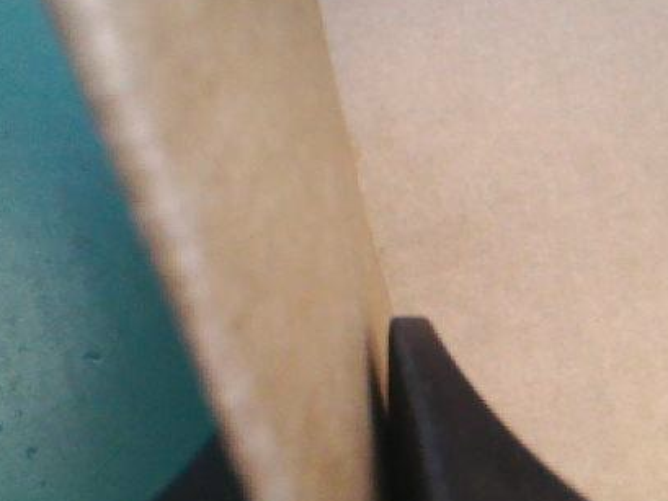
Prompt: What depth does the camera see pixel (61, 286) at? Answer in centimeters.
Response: Looks like 21.7 cm.

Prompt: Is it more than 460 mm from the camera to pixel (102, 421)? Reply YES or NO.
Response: NO

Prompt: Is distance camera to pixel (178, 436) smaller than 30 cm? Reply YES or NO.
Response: YES

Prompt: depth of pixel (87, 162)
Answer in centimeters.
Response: The camera is 21.0 cm from pixel (87, 162).

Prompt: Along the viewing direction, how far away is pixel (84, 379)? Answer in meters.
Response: The camera is 0.222 m from pixel (84, 379).

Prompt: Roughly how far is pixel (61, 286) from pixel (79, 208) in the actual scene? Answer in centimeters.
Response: roughly 2.2 cm

